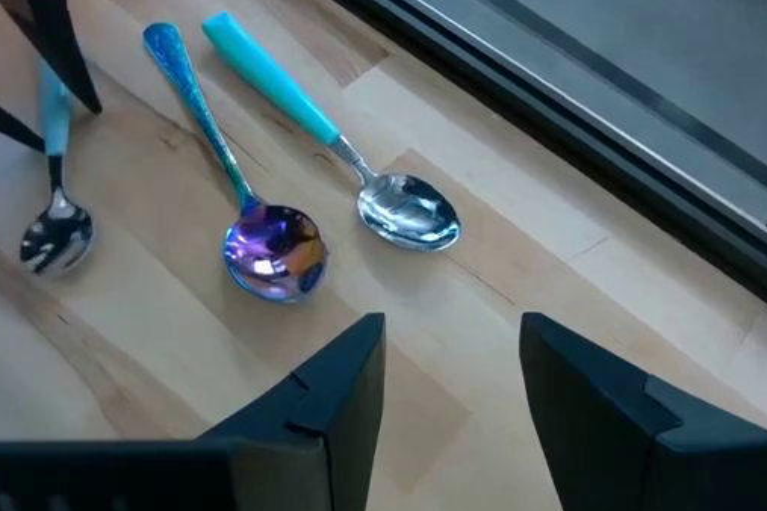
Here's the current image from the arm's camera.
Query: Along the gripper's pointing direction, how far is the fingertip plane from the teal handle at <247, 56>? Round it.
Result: 0.20 metres
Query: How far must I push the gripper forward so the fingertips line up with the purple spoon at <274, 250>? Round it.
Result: 0.10 metres
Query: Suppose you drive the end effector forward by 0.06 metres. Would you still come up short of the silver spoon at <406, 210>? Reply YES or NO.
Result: YES
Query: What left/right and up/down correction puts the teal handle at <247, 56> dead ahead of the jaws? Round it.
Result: 0.11 metres to the left, 0.06 metres up
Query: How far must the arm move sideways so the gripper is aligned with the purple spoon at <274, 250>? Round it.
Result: 0.07 metres to the left
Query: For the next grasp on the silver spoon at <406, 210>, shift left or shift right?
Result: left
